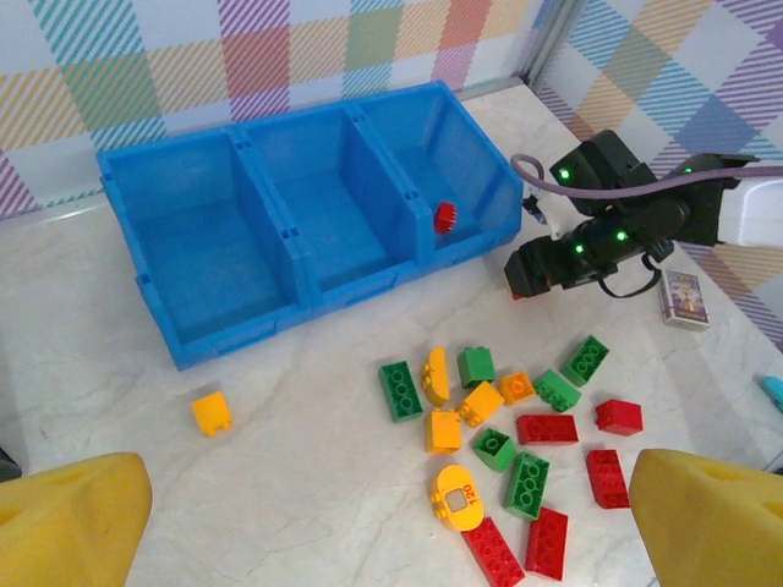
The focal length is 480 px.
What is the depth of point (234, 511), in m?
0.471
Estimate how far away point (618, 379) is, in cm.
62.6
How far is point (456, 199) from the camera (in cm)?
71.8
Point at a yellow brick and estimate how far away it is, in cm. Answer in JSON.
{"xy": [485, 400], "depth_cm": 54.3}
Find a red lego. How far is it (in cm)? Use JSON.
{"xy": [502, 569], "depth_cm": 47.3}
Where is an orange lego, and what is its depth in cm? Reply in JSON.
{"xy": [211, 410], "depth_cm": 48.9}
